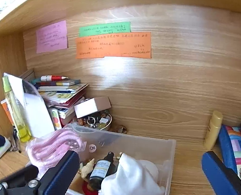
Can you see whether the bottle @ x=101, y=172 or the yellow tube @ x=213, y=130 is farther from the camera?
The yellow tube

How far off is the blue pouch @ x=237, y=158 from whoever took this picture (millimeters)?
195 millimeters

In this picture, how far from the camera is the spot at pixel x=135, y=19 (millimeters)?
302 millimeters

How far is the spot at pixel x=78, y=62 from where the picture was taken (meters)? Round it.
0.40 meters

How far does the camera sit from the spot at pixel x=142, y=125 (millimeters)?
405 millimeters

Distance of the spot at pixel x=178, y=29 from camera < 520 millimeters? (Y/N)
Y

